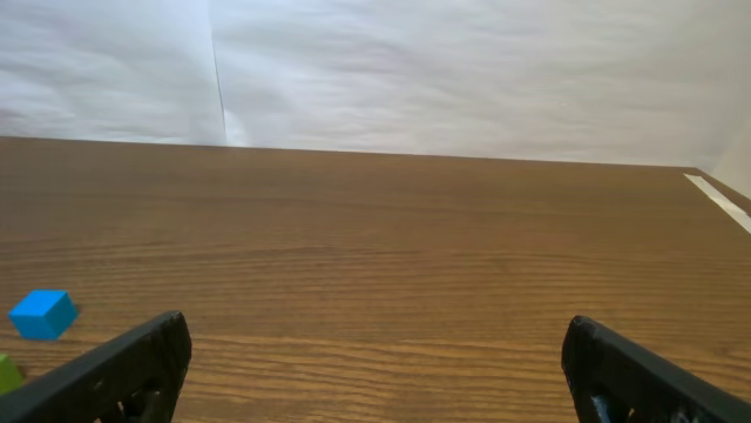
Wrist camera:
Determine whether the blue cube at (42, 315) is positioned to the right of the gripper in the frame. No
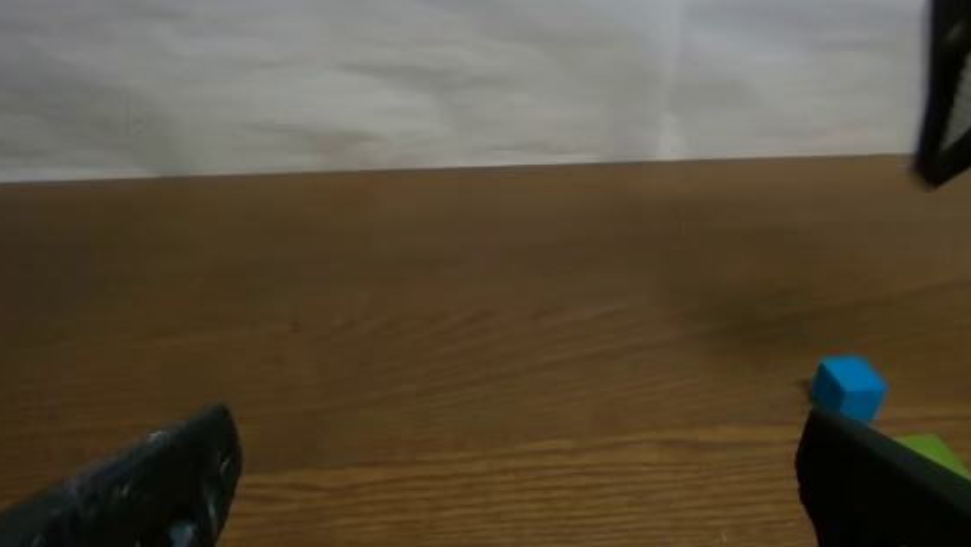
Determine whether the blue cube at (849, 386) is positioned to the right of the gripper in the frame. Yes
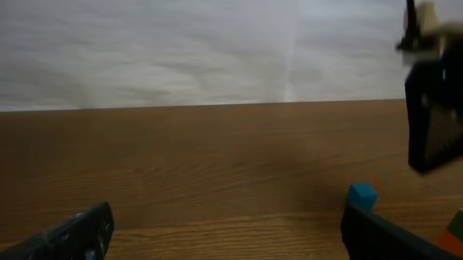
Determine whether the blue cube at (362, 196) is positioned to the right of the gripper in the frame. Yes
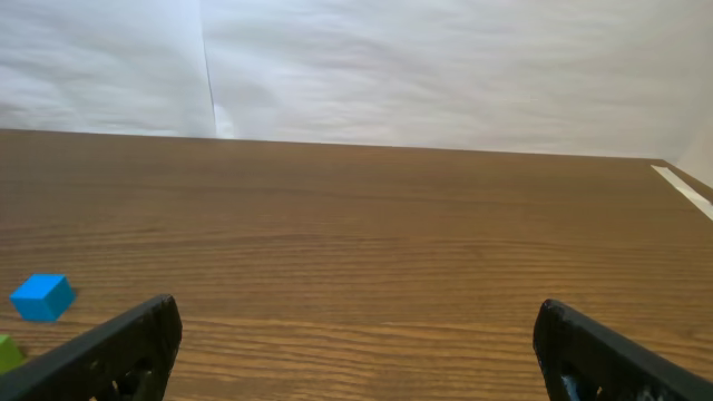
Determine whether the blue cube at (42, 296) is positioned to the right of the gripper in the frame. No
